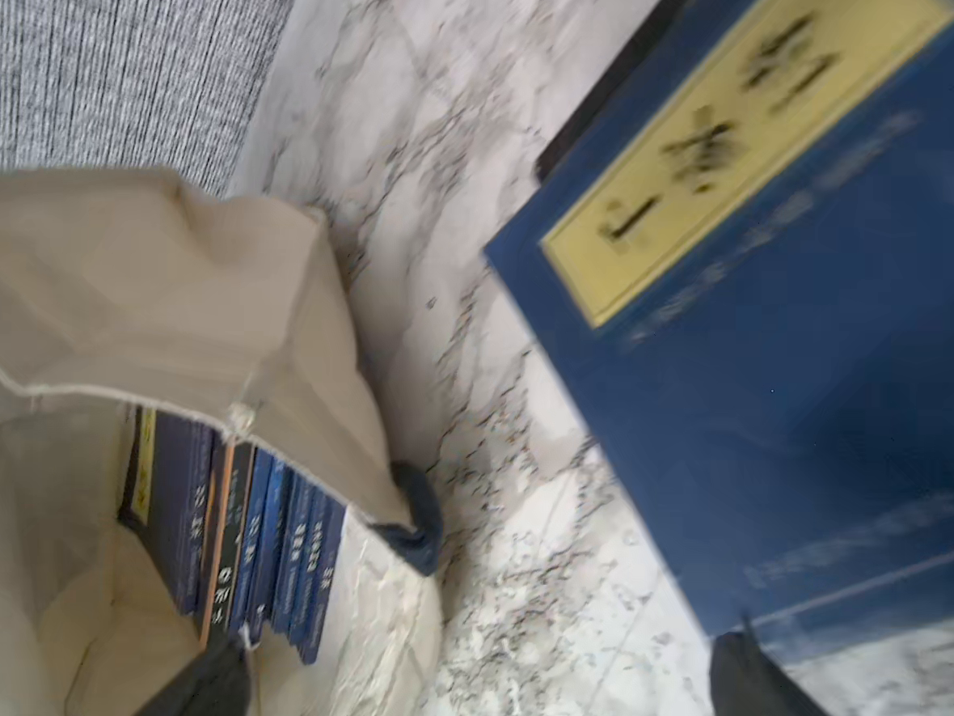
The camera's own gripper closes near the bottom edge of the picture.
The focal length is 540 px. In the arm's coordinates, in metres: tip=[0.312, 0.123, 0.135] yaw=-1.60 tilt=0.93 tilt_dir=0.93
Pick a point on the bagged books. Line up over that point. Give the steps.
Bagged books: at (246, 547)
Spot straight below the gripper: (656, 592)
Error right in the picture ≈ -0.272 m
Error up in the picture ≈ -0.049 m (measured in the arm's xy plane; from this camera angle, the point appears above the landing spot)
Picture right, in the arm's axes = (cos(yaw), sin(yaw)) = (cos(-1.60), sin(-1.60)) = (-0.029, -1.000)
Picture up, in the arm's axes = (-sin(yaw), cos(yaw)) = (1.000, -0.029)
Move = error right × picture right + error up × picture up = -0.272 × (-0.029, -1.000) + (-0.049) × (1.000, -0.029) = (-0.041, 0.273) m
Target = tip + move = (0.312, 0.123) + (-0.041, 0.273) = (0.271, 0.396) m
Length of the move = √((-0.041)² + 0.273²) = 0.276 m
Lined up before moving (within 0.02 m)? 0.276 ≥ 0.02, so no
